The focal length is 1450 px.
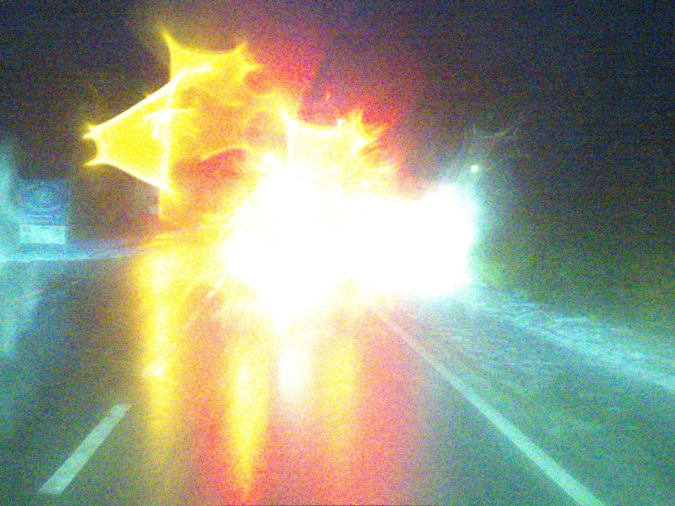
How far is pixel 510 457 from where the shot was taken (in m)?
9.89

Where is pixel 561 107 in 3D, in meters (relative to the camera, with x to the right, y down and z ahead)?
(6.12, -3.95, 39.51)

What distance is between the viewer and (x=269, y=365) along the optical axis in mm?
19921

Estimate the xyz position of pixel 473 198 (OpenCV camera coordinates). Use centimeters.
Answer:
(297, -117, 3161)

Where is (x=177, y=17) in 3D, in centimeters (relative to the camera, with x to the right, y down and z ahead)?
(-794, -1163, 7168)

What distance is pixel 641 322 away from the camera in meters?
18.7

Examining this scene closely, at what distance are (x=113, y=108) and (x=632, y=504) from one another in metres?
61.8

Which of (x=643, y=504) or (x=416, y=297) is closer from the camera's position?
(x=643, y=504)

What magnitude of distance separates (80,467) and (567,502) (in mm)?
2987

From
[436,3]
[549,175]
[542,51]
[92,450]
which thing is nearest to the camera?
[92,450]

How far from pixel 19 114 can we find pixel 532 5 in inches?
623

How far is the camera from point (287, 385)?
65.3ft

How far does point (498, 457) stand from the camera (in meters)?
9.52

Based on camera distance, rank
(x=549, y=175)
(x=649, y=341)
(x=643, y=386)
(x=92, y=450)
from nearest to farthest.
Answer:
(x=92, y=450) → (x=643, y=386) → (x=649, y=341) → (x=549, y=175)

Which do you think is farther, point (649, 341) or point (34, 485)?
point (649, 341)

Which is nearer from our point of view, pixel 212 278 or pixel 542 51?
pixel 212 278

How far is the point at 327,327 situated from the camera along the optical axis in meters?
19.9

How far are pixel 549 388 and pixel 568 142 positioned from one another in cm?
1939

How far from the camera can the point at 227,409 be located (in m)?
11.8

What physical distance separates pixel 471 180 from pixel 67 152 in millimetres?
8808

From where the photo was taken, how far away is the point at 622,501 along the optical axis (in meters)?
8.13

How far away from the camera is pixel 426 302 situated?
31.7 meters

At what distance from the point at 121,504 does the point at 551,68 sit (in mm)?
31079
